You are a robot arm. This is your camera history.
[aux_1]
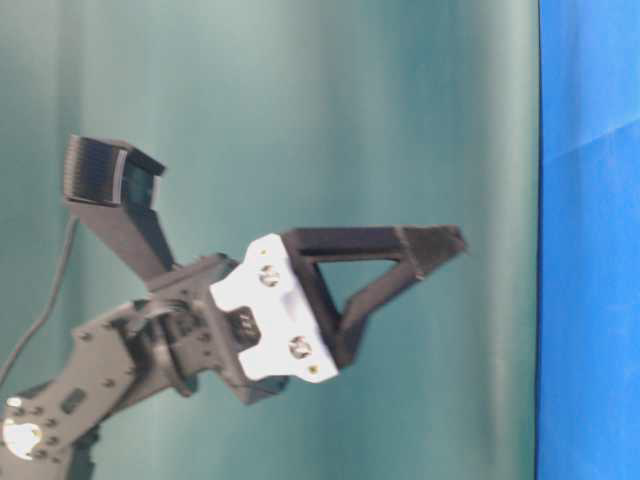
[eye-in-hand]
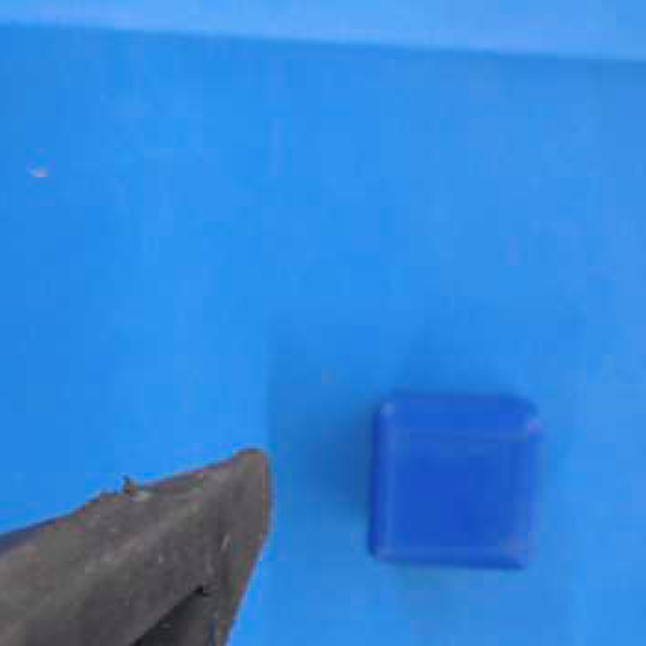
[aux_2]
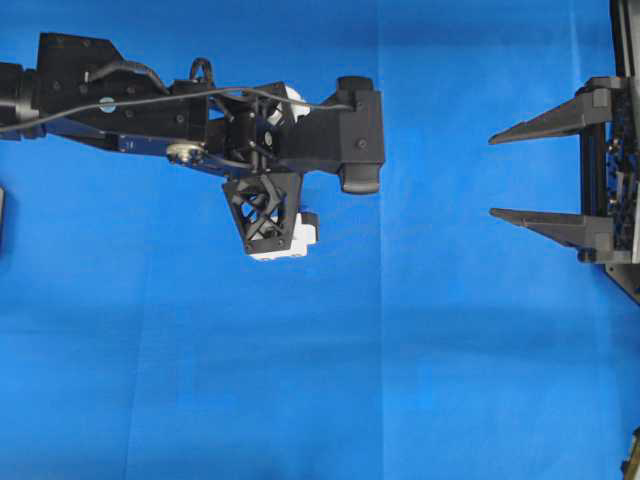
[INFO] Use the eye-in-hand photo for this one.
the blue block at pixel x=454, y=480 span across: 0.041 metres.
